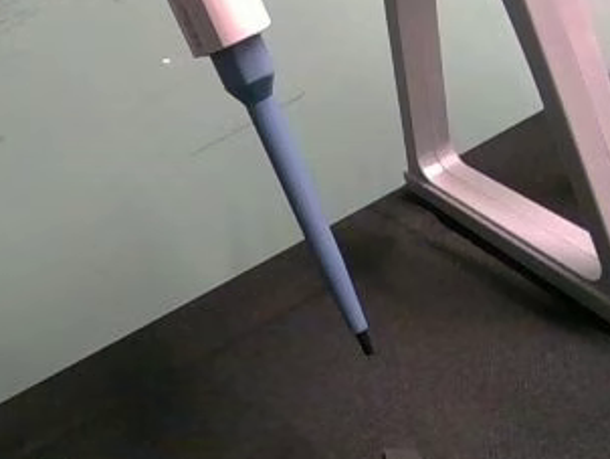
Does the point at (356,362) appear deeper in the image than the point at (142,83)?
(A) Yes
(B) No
B
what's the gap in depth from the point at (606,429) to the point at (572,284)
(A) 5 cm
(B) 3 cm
A
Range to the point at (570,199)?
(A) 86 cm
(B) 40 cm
B
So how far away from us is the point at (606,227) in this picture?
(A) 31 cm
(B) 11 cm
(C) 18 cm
A
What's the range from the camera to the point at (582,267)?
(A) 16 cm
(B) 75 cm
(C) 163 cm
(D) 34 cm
D
